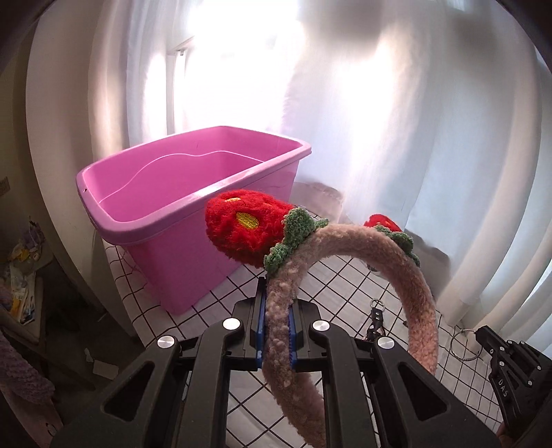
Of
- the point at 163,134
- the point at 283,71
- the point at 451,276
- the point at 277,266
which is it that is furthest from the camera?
the point at 163,134

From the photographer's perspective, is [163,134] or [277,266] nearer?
[277,266]

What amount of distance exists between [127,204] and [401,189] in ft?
1.555

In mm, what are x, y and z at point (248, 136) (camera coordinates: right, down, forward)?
(-60, -204, 426)

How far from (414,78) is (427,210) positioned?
0.244 meters

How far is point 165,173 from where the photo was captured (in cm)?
37.4

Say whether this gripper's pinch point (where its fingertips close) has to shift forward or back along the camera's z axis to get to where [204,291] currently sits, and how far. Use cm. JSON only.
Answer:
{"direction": "forward", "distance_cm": 16.7}

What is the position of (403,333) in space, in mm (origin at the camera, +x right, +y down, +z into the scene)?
(216, 175, 281)

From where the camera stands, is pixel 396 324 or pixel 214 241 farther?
pixel 396 324

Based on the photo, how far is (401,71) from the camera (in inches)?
7.84

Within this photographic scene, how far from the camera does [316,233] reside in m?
0.115

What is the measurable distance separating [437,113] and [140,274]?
554 mm

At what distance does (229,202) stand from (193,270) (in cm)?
15.8

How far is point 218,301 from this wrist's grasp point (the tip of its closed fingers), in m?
0.209

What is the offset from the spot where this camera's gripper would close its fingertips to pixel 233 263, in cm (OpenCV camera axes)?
(-7.0, 1.7, 20.3)

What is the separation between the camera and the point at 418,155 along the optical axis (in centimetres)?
25.1

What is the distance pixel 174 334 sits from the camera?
246mm

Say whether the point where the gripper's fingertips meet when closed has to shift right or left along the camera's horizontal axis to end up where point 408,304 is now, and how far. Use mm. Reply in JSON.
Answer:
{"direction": "right", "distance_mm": 99}

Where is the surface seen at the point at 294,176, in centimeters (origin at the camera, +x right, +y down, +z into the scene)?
(3.1, -9.8, 37.4)

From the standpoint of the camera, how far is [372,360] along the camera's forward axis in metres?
0.061

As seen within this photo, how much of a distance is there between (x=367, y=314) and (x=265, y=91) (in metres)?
0.479

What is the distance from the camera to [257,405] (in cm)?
19.0

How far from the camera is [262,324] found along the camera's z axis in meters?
0.083

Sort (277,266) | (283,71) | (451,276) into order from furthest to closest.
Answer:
(283,71), (451,276), (277,266)

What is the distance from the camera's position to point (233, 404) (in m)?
0.187

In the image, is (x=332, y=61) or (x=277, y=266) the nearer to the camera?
(x=277, y=266)

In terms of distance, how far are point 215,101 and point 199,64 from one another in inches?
5.31
